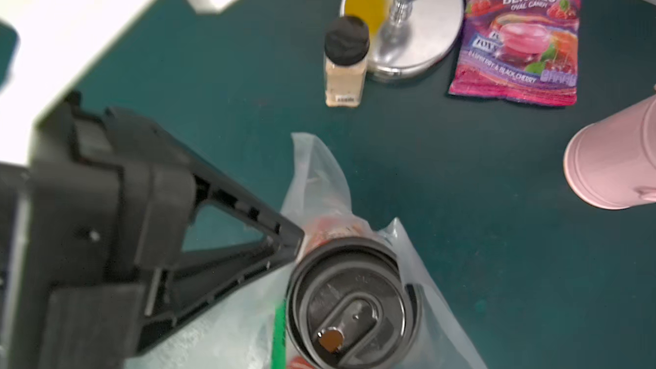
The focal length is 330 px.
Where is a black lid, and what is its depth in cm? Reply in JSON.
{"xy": [348, 33], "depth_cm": 31.6}
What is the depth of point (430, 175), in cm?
39.3
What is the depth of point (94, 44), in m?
0.071
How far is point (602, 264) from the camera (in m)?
0.360
